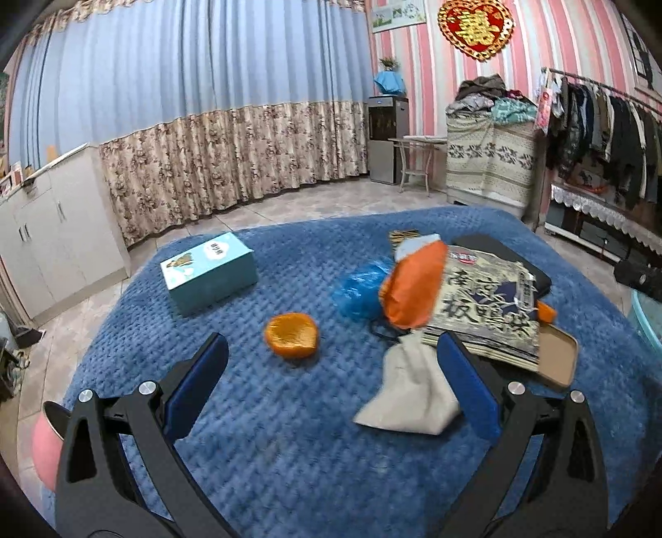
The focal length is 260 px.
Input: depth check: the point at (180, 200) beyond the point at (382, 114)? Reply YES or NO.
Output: NO.
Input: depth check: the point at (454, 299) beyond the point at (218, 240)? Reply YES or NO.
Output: NO.
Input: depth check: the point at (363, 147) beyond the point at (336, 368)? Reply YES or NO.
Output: YES.
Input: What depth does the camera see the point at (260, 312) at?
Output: Approx. 10.3 inches.
